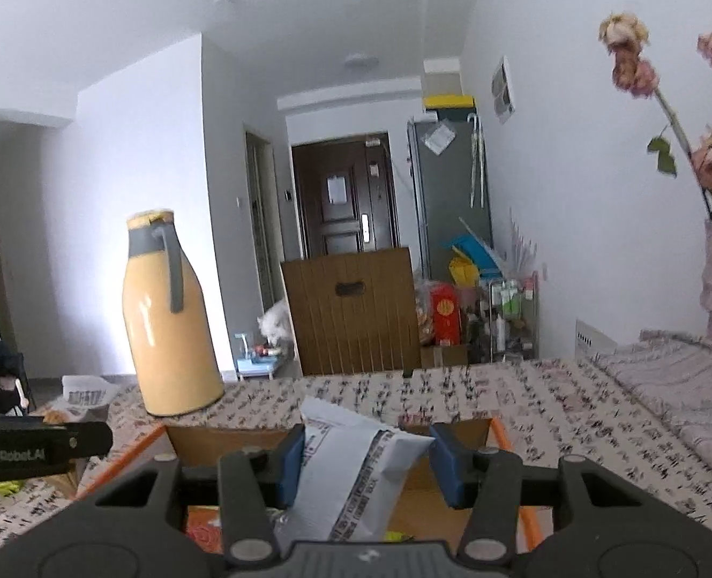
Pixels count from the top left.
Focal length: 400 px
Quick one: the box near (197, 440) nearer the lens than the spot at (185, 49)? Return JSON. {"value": true}
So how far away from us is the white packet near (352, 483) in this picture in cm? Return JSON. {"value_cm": 10.5}
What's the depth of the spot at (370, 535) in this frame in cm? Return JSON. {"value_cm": 9.8}
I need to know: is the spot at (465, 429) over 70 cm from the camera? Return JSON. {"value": false}
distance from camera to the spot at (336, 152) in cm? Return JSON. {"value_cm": 467.6}
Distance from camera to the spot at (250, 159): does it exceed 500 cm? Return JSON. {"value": false}
